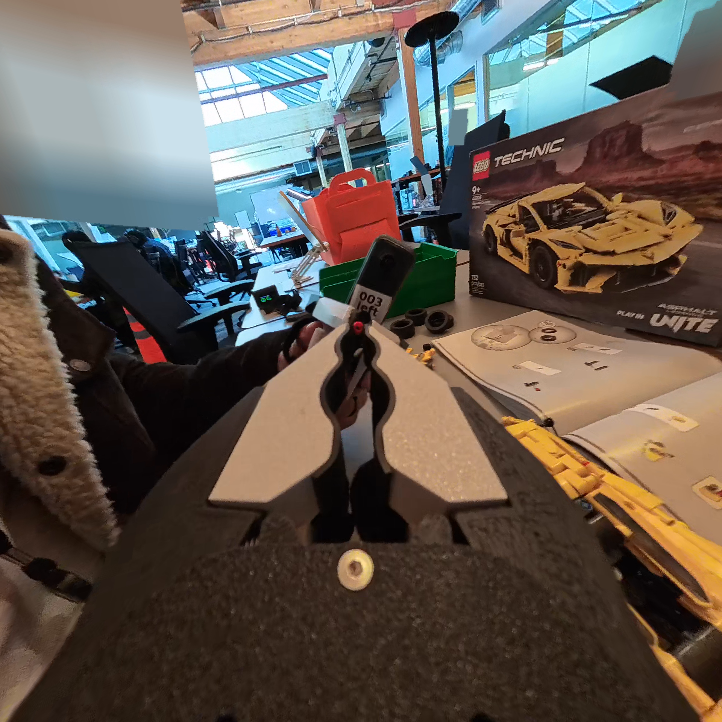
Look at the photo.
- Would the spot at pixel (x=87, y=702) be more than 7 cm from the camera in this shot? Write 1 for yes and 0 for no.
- 0
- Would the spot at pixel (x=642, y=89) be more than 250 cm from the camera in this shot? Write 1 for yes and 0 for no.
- 0
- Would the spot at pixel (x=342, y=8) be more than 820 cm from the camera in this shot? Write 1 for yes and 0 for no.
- 0
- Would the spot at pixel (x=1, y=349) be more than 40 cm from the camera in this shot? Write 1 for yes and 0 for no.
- 0
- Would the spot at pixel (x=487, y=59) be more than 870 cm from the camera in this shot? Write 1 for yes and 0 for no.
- 0
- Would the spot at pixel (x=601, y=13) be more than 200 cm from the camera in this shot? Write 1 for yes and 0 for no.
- 1
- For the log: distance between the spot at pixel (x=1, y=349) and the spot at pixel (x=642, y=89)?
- 225 cm.
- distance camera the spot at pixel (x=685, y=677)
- 11 cm.
